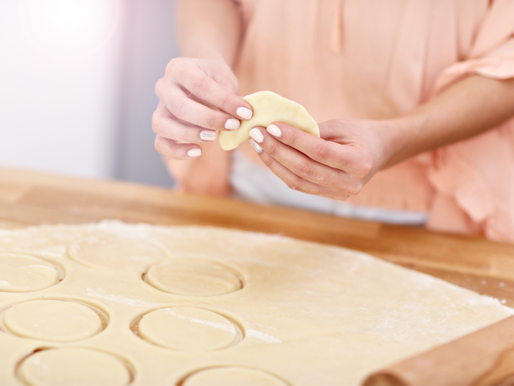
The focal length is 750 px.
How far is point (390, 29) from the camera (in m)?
0.789
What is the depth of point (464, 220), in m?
0.875
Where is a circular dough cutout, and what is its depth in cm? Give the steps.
Location: (187, 329)
Opposite edges: (139, 325), (240, 334)
Size in the image = sqrt((240 - 139)**2 + (334 - 325)**2) = 101 px
Actual size ~ 8.0 cm
Depth = focal length * actual size / size in the image = 750 * 8.0 / 101 = 59.4 cm
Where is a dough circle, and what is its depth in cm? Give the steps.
Location: (268, 116)
Opposite edges: (219, 132), (306, 109)
Size in the image = sqrt((306 - 219)**2 + (132 - 109)**2) = 90 px
Actual size ~ 7.5 cm
Depth = focal length * actual size / size in the image = 750 * 7.5 / 90 = 62.5 cm
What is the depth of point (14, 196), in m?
0.874
